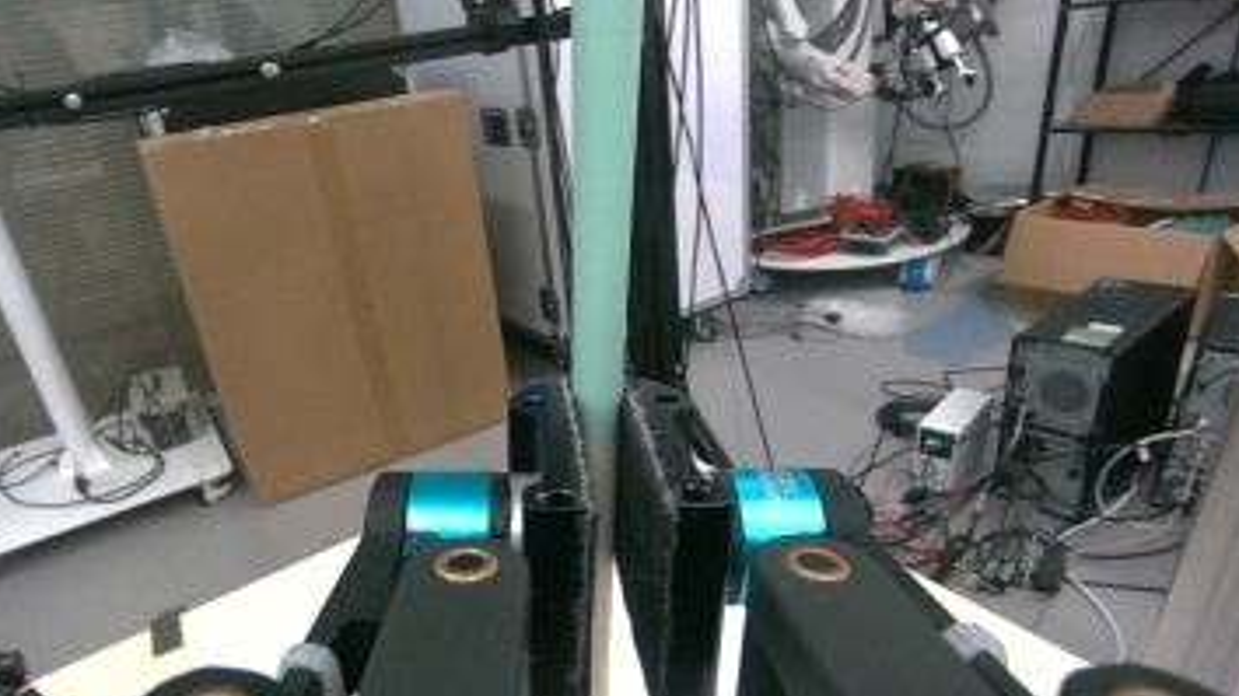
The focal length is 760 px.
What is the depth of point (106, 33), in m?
1.988
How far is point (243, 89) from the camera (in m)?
1.013
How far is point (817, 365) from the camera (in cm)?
230.1
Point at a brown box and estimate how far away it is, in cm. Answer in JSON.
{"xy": [320, 215], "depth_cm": 177.3}
